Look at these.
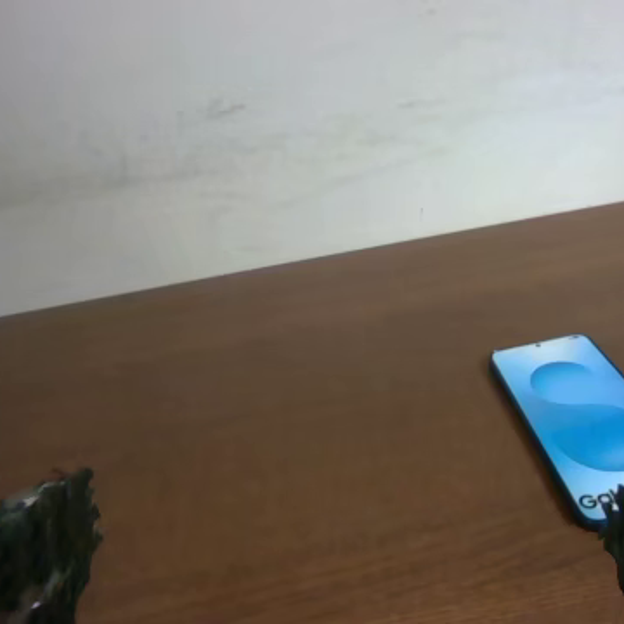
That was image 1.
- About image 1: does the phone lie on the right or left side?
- Right.
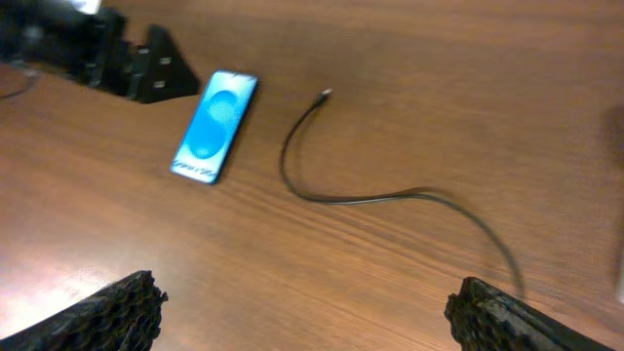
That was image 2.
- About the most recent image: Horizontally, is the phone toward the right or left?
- Left.
